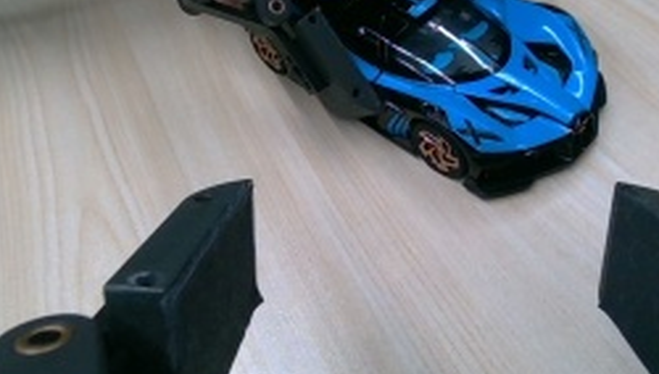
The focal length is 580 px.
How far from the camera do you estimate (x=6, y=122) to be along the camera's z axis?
26.0 cm

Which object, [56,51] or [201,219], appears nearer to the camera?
[201,219]

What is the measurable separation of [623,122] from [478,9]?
0.206 ft

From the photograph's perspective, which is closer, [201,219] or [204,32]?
[201,219]

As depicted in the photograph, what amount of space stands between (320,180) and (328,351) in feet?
0.20

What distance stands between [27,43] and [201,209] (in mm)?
260

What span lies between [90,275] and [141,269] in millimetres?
137

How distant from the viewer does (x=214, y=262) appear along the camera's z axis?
0.08 metres

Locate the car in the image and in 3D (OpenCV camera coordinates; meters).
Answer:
(475,59), at (0.048, -0.042, 0.185)

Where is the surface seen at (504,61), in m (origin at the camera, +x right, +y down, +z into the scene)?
(0.057, -0.041, 0.182)

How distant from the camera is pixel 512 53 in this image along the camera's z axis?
0.18m

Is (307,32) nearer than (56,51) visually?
Yes

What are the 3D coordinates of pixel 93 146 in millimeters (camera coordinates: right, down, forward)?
(-94, -17, 237)

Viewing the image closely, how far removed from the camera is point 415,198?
18.4 centimetres

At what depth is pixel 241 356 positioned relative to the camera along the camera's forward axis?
6.45 inches

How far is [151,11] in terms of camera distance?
29.3 cm

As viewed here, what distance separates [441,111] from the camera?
0.580ft

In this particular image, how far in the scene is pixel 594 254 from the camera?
157 millimetres
